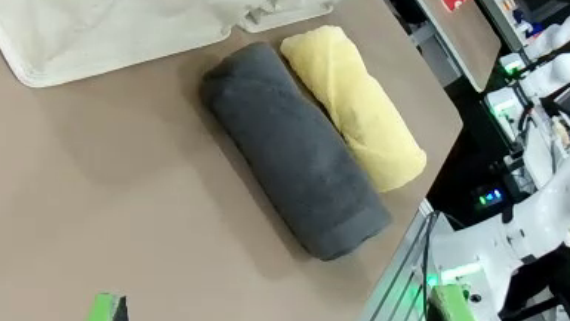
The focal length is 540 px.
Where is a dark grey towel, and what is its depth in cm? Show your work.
Position in the image: (299, 160)
Edge pixels: (229, 56), (358, 246)
Span in the image = √((358 − 229)² + (246 − 56)²) = 230 px
Physical span ≈ 20.5 cm
Distance = focal length × physical span ÷ span in the image = 540 × 20.5 ÷ 230 = 48.1 cm
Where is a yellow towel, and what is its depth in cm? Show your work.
Position in the image: (326, 61)
Edge pixels: (307, 33), (409, 180)
Span in the image = √((409 − 307)² + (180 − 33)²) = 179 px
Physical span ≈ 21.4 cm
Distance = focal length × physical span ÷ span in the image = 540 × 21.4 ÷ 179 = 64.6 cm
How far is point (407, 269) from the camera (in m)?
0.941
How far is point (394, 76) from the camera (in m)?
0.920
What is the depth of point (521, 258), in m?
0.923
